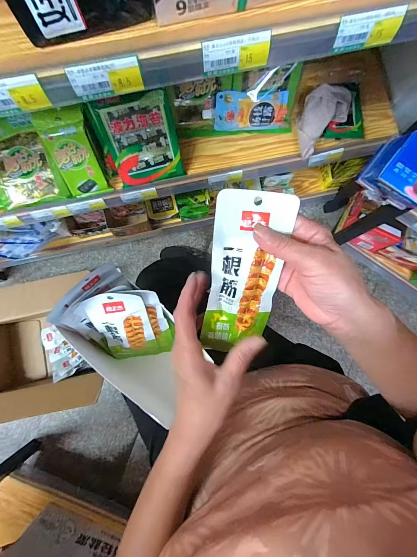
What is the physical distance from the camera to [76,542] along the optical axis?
688mm

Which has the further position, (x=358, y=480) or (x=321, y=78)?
(x=321, y=78)

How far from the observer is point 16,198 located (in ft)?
1.826

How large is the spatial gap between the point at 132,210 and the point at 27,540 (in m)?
0.877

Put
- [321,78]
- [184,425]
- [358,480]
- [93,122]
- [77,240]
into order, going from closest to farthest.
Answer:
[358,480], [184,425], [93,122], [321,78], [77,240]

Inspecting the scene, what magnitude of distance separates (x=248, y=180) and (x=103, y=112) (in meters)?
0.472

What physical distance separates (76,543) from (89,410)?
1.055 ft

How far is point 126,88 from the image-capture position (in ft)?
1.062

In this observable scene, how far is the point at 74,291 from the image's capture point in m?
0.332

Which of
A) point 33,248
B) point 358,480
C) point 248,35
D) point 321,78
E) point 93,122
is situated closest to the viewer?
point 358,480

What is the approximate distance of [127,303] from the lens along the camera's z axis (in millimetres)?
344

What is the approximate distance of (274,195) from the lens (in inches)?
9.44

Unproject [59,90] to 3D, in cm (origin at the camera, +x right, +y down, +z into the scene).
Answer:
(-17.4, -22.0, 31.5)

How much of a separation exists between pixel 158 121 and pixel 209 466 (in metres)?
0.567

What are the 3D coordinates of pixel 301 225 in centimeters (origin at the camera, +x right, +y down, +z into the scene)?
(8.6, -4.9, 24.7)

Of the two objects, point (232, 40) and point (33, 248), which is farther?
point (33, 248)

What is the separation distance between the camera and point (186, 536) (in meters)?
0.248

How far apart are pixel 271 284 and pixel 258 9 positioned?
1.019 feet

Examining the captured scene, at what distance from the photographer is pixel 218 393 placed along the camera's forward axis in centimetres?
25.5

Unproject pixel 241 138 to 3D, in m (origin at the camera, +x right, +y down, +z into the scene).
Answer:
(0.075, -0.317, 0.611)

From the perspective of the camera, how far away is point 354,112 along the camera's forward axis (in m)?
0.592

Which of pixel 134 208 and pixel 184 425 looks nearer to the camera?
pixel 184 425

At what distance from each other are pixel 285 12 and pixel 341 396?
0.497 metres
